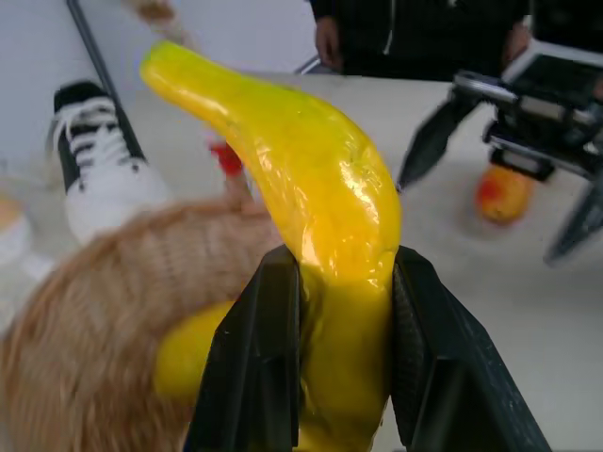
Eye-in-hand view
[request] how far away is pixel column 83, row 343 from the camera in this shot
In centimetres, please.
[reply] 23.5 centimetres
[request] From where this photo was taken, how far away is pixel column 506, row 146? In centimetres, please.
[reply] 22.3 centimetres
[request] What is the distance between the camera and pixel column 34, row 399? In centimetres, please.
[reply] 18.0 centimetres
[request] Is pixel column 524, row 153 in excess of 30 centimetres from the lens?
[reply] no
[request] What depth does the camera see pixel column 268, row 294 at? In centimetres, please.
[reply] 6.9 centimetres
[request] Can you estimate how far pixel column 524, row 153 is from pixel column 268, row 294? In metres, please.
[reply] 0.209 metres
